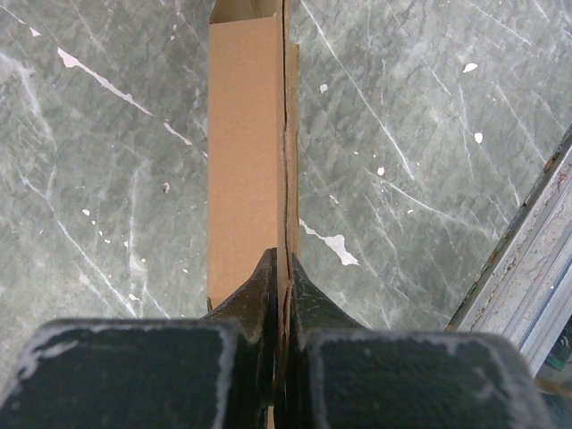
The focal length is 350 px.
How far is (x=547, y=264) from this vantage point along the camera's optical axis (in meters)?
0.338

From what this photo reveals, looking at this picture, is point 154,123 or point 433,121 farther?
point 433,121

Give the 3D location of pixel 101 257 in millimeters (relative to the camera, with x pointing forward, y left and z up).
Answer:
(295, 156, -35)

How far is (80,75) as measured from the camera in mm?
304

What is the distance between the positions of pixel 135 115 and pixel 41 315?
0.609 feet

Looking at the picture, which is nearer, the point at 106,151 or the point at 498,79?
the point at 106,151

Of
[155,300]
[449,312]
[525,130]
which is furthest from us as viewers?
[525,130]

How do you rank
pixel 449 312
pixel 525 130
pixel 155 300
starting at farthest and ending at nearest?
pixel 525 130, pixel 449 312, pixel 155 300

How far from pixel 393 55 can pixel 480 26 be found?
0.327 ft

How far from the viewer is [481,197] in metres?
0.336

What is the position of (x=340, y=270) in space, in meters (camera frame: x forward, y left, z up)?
(0.316, -0.050, -0.048)

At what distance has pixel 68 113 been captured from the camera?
0.987ft

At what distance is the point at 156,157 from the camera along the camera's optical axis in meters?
0.306

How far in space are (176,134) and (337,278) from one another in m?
0.193

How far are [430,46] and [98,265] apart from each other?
14.55 inches

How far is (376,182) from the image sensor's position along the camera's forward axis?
1.068 feet

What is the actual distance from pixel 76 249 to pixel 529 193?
424 mm

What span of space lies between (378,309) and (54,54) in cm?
36.7

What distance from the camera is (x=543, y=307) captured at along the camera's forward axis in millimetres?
334

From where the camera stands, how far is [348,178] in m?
0.323

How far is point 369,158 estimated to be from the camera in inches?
12.86

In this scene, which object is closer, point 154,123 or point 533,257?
point 154,123

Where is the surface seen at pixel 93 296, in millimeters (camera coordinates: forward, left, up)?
(293, 162, -67)
